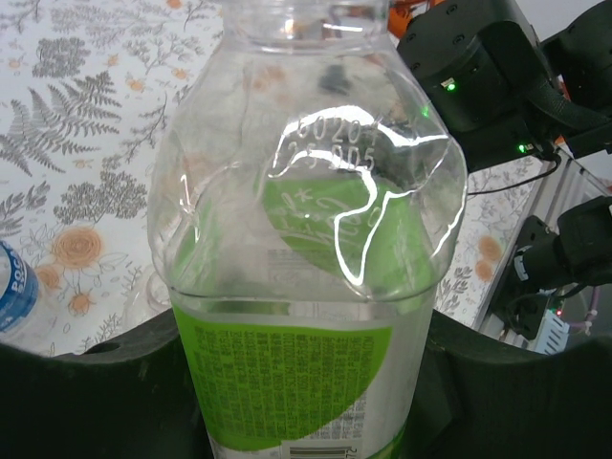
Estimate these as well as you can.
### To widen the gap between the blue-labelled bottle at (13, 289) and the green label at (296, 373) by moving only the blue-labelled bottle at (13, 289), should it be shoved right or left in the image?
left

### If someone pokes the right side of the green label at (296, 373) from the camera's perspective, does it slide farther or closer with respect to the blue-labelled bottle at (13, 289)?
closer

